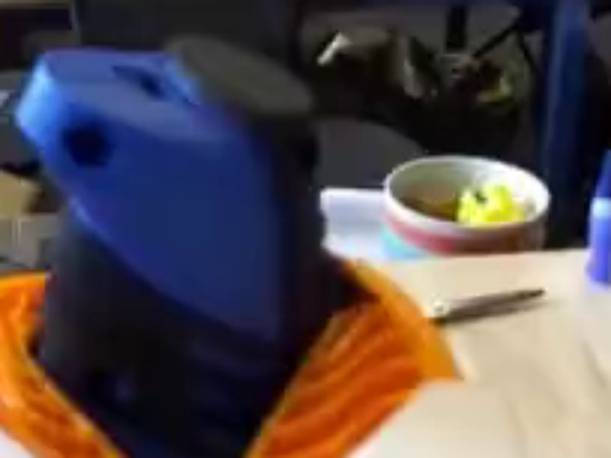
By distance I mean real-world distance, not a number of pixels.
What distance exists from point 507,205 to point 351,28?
6.901 ft

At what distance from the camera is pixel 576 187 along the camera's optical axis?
8.836ft

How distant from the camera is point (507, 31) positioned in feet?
10.86

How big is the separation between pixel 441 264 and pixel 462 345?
0.13 meters

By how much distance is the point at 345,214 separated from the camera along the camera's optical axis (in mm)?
1163

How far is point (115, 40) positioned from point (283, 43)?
0.35m

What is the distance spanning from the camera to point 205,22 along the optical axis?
2264 mm

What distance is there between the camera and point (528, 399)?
2.644 feet

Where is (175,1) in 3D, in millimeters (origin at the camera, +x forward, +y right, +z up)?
(2250, -271, 474)

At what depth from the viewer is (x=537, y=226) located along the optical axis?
3.541 ft

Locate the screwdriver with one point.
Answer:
[166,211]

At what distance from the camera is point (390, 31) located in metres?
3.20

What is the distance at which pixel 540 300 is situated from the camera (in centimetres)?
92.6

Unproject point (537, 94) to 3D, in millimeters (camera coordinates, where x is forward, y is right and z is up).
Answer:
(2724, 553, 328)
